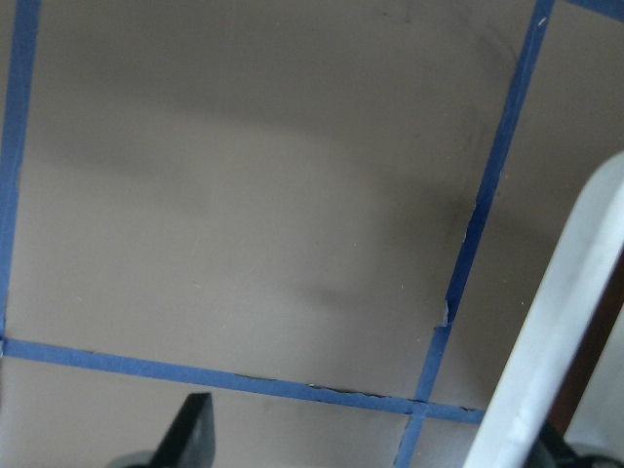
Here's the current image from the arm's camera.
Depth reading at point x=418, y=372, in m? approx. 0.270 m
From where this photo was taken, how far away is point x=462, y=153, in m? approx. 0.243 m
How far apart, point to point, are point x=326, y=260 and point x=126, y=34, in m? approx. 0.147 m
Estimate the camera's range to point x=126, y=34. Answer in m. approx. 0.209 m
Looking at this photo, what's the depth of point x=229, y=226, in m? approx. 0.235 m
Estimate the distance between the camera and point x=592, y=141. Answer in m. approx. 0.251 m
